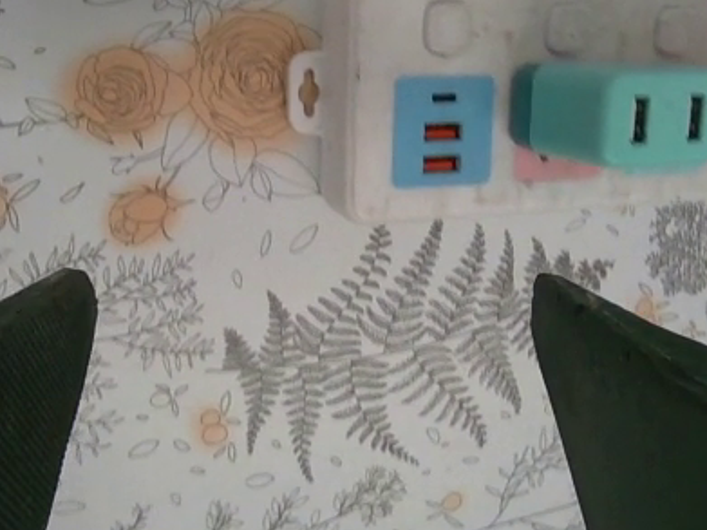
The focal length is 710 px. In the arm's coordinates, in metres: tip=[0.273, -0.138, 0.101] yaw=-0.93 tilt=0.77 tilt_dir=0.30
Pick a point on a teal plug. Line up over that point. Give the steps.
Teal plug: at (630, 118)
Going straight down, the gripper lands at: (229, 213)
Error right in the picture: about 0.090 m
Error up in the picture: about 0.032 m
Picture right, in the arm's axes = (cos(yaw), sin(yaw)) = (cos(-0.93), sin(-0.93)) = (0.598, -0.802)
Picture up, in the arm's axes = (-sin(yaw), cos(yaw)) = (0.802, 0.598)
Move = error right * picture right + error up * picture up = 0.090 * (0.598, -0.802) + 0.032 * (0.802, 0.598) = (0.079, -0.053) m
New position = tip + move = (0.273, -0.138) + (0.079, -0.053) = (0.352, -0.191) m
Distance to move = sqrt(0.079^2 + (-0.053)^2) = 0.095 m
Lined up to begin with (within 0.02 m)? 0.095 >= 0.02, so no
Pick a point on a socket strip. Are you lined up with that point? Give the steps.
Socket strip: at (402, 18)
Going straight down, the gripper lands at: (229, 213)
Error right in the picture: about 0.046 m
Error up in the picture: about 0.060 m
Picture right, in the arm's axes = (cos(yaw), sin(yaw)) = (cos(-0.93), sin(-0.93)) = (0.598, -0.802)
Picture up, in the arm's axes = (-sin(yaw), cos(yaw)) = (0.802, 0.598)
Move = error right * picture right + error up * picture up = 0.046 * (0.598, -0.802) + 0.060 * (0.802, 0.598) = (0.076, -0.001) m
New position = tip + move = (0.273, -0.138) + (0.076, -0.001) = (0.349, -0.139) m
Distance to move = sqrt(0.076^2 + (-0.001)^2) = 0.076 m
Lined up (within 0.02 m)? 0.076 >= 0.02, so no
